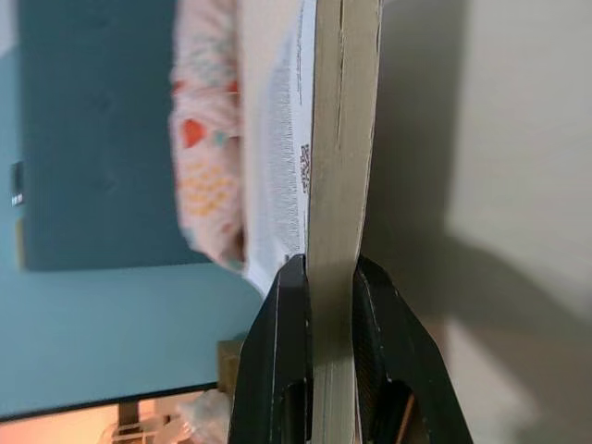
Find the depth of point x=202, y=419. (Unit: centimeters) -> 104.7 cm
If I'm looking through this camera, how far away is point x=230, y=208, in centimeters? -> 70.5 cm
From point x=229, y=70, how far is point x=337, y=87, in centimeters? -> 70.8 cm
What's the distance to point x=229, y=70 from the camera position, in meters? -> 0.723 m
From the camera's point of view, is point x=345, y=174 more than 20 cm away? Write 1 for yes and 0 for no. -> 0
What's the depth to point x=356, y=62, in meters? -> 0.078 m
